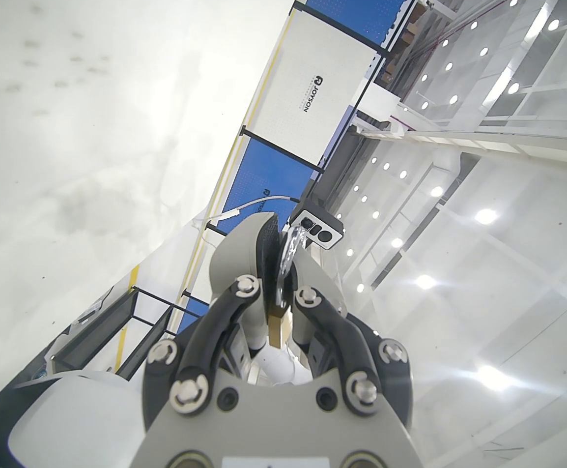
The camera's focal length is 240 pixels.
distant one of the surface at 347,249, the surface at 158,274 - the surface at 347,249
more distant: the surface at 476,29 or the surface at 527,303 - the surface at 476,29
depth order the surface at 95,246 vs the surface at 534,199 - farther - the surface at 534,199
